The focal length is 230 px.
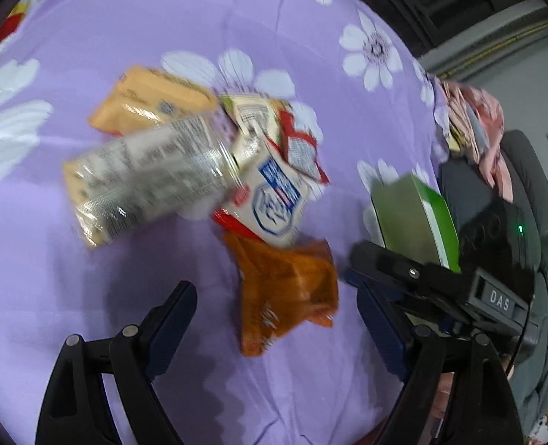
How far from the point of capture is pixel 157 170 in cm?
12.0

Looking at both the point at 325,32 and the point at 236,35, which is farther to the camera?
the point at 325,32

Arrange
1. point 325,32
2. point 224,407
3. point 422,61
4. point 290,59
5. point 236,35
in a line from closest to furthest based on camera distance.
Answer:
point 224,407, point 236,35, point 290,59, point 325,32, point 422,61

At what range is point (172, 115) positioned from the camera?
0.14m

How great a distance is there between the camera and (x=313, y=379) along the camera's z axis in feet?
0.50

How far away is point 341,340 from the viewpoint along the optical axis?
0.19m

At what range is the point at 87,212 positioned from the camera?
96 mm

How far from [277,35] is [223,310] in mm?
469

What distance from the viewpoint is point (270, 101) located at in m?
0.20

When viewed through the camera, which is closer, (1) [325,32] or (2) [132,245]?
(2) [132,245]

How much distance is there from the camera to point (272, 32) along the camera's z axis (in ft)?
1.08

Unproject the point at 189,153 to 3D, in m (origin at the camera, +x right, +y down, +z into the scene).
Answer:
(-0.053, -0.043, 0.131)

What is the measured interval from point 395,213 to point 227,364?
267 millimetres

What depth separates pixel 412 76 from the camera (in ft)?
1.68

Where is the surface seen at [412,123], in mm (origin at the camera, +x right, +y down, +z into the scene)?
(447, -322, 591)

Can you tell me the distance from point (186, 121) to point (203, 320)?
12.7 cm

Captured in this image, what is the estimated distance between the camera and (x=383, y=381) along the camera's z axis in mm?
199

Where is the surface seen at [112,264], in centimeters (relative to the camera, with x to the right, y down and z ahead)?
(-9.7, 2.5, 11.0)

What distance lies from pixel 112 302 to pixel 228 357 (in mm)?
81

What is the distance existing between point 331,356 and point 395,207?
0.683ft

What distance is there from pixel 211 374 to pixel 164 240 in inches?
3.58

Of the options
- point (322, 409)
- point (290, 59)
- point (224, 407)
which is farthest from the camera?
point (290, 59)

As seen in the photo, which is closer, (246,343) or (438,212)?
(246,343)
